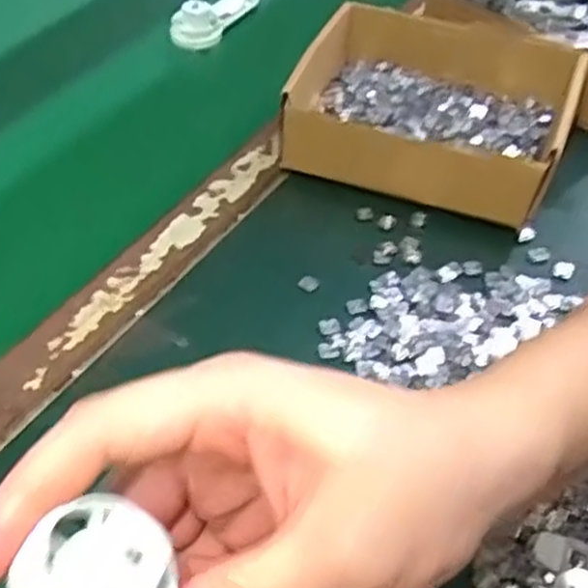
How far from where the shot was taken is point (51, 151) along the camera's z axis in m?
0.65

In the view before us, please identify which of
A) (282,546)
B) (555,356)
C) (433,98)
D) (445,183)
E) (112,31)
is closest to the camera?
(282,546)

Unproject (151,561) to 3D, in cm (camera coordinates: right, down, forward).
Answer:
(-3.7, 7.0, 19.5)

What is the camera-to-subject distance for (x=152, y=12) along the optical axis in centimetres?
68.4

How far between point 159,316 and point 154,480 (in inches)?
8.81

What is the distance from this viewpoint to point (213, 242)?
484mm

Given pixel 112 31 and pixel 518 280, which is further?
pixel 112 31

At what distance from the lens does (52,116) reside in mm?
651

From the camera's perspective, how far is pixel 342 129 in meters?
0.48

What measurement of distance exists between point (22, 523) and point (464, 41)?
1.588 feet

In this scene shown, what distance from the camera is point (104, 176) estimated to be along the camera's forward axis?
0.68 meters

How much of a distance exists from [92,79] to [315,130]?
0.27 m

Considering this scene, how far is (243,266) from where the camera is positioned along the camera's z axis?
0.47m

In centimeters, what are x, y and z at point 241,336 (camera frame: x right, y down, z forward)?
(-3.0, 2.4, 43.4)

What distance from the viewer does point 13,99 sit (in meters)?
0.63

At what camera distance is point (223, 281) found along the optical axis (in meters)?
0.46

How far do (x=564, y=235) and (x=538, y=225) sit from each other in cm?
1.6

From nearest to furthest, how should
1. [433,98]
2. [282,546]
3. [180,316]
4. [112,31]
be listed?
1. [282,546]
2. [180,316]
3. [433,98]
4. [112,31]

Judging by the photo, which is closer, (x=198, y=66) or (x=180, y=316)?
(x=180, y=316)

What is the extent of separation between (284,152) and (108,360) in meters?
0.19

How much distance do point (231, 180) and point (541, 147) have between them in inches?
8.21

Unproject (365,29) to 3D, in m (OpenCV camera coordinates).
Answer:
(0.048, -0.184, 0.572)

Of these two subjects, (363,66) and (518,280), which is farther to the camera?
(363,66)
